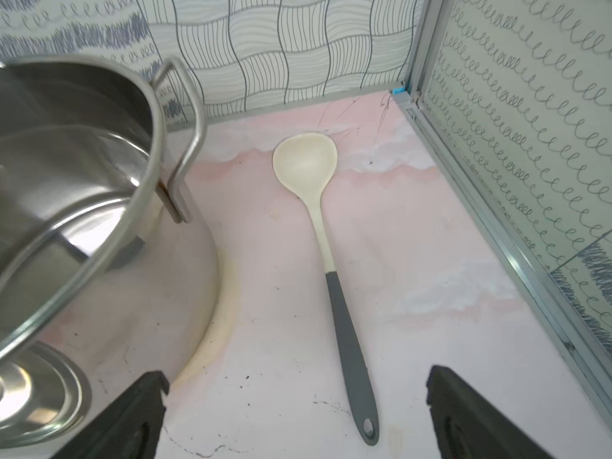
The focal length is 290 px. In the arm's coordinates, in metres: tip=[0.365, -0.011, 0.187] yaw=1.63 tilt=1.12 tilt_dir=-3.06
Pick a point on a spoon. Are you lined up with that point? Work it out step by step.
Spoon: at (303, 160)
Going straight down, the gripper lands at: (305, 426)
Gap right in the image ≈ 0.003 m
Gap up in the image ≈ 0.278 m
Image right, in the arm's axes = (cos(yaw), sin(yaw)) = (cos(1.63), sin(1.63)) = (-0.059, 0.998)
Image up, in the arm's axes = (-sin(yaw), cos(yaw)) = (-0.998, -0.059)
Move = gap right × image right + gap up × image up = 0.003 × (-0.059, 0.998) + 0.278 × (-0.998, -0.059) = (-0.278, -0.013) m
Goal = tip + move = (0.365, -0.011) + (-0.278, -0.013) = (0.087, -0.024) m
Length of the move = √((-0.278)² + (-0.013)²) = 0.278 m
Lined up (within 0.02 m)? 0.278 ≥ 0.02, so no
